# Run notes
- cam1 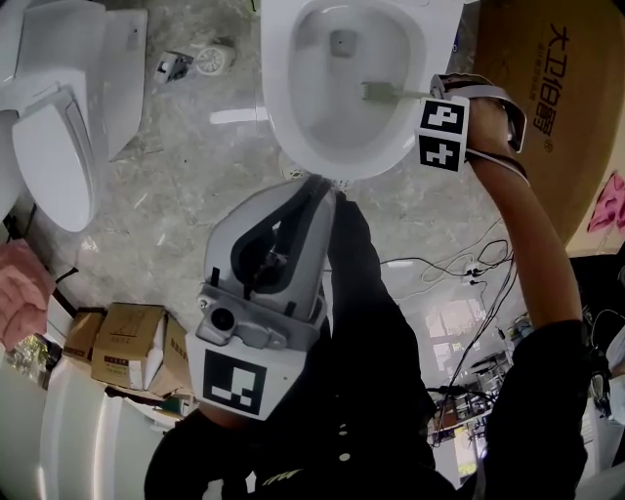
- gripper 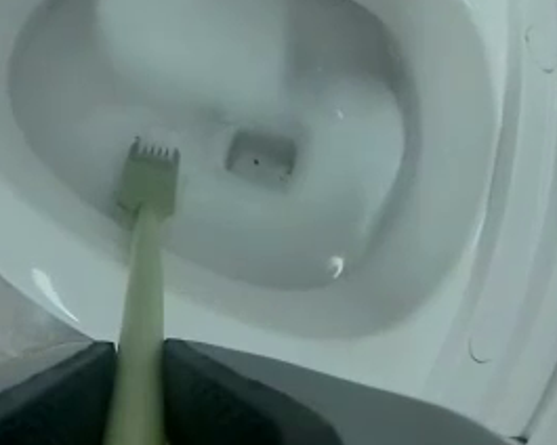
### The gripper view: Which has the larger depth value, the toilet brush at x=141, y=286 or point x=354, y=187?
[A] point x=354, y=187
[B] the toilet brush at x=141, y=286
A

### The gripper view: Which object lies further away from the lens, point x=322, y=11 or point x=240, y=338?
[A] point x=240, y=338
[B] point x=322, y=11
B

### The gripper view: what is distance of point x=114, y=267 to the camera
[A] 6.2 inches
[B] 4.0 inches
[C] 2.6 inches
A

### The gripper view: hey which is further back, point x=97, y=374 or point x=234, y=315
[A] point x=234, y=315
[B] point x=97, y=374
A

